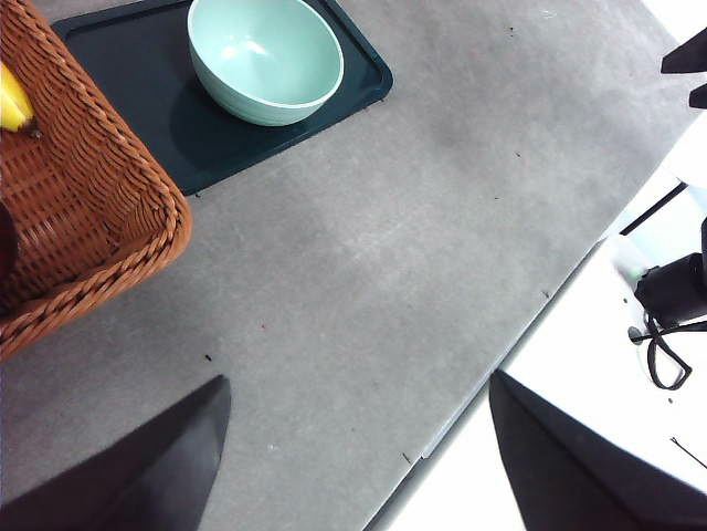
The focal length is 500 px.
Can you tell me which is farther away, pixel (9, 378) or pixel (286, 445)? Pixel (286, 445)
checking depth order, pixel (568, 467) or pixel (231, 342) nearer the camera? Pixel (568, 467)
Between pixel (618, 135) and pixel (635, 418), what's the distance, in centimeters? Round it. 37 centimetres
